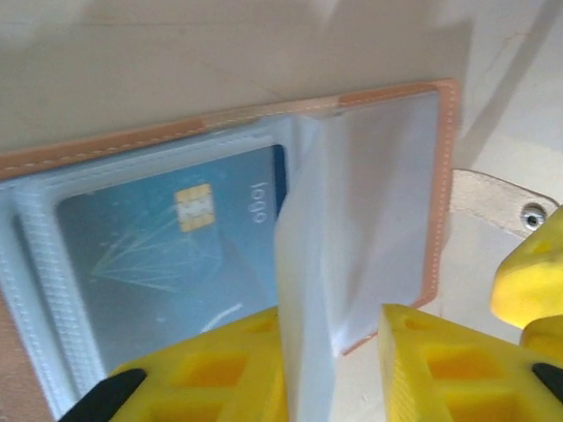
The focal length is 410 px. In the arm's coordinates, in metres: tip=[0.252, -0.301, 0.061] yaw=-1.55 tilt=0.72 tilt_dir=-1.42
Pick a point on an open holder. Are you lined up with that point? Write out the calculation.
Open holder: pixel (447, 184)
Going straight down, the gripper lands at: (270, 270)
Offset right in the picture ≈ 0.092 m
Offset up in the picture ≈ -0.001 m
Picture right, in the arm's axes = (cos(yaw), sin(yaw)) = (cos(-1.55), sin(-1.55)) = (0.021, -1.000)
Picture up, in the arm's axes = (-sin(yaw), cos(yaw)) = (1.000, 0.021)
Move = offset right · picture right + offset up · picture up = 0.092 · (0.021, -1.000) + (-0.001) · (1.000, 0.021) = (0.001, -0.092) m
New position = tip + move = (0.252, -0.301) + (0.001, -0.092) = (0.253, -0.393) m
Distance to move = √(0.001² + (-0.092)²) = 0.092 m
Lined up (within 0.02 m)? 0.092 ≥ 0.02, so no
